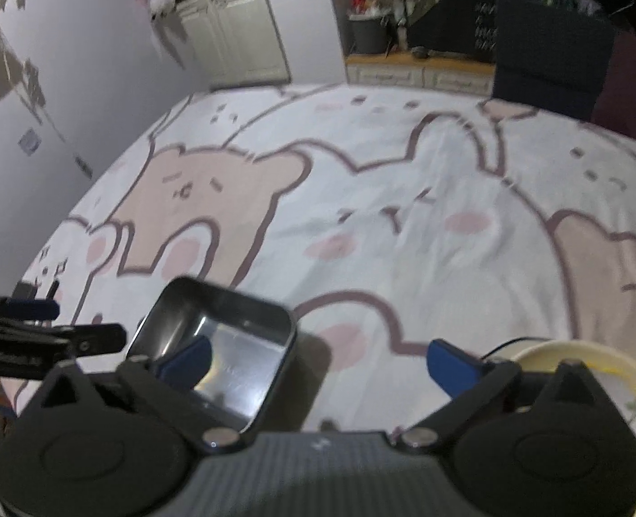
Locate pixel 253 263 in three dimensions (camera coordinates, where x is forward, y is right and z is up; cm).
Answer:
(33.9, -6.6, -0.5)

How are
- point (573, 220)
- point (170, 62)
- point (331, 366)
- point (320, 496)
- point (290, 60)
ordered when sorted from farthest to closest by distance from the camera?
1. point (290, 60)
2. point (170, 62)
3. point (573, 220)
4. point (331, 366)
5. point (320, 496)

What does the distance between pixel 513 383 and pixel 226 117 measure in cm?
61.8

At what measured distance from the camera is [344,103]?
1.655 ft

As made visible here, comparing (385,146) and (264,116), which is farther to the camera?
(264,116)

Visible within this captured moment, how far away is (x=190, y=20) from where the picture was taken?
1972 mm

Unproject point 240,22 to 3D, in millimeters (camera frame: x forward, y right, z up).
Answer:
(1905, -551, 1675)

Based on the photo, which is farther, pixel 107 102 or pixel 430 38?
pixel 430 38

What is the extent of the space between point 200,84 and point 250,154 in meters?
0.866

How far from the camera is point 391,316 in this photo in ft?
0.897

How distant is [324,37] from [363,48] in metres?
0.260

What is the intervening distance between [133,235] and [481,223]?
0.435 meters

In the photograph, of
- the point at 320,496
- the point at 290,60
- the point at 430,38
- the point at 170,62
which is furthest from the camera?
the point at 290,60

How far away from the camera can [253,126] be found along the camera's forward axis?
0.518 m

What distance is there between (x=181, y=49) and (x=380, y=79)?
1376 mm

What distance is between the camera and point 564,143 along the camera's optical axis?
14.03 inches

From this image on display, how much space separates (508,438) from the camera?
0.162ft

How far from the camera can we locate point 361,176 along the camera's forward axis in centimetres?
38.6

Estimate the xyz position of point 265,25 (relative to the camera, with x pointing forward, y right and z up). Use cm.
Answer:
(188.3, -36.4, 159.6)

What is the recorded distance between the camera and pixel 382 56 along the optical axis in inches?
71.51

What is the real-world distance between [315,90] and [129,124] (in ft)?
2.202

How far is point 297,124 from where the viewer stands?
1.616 ft
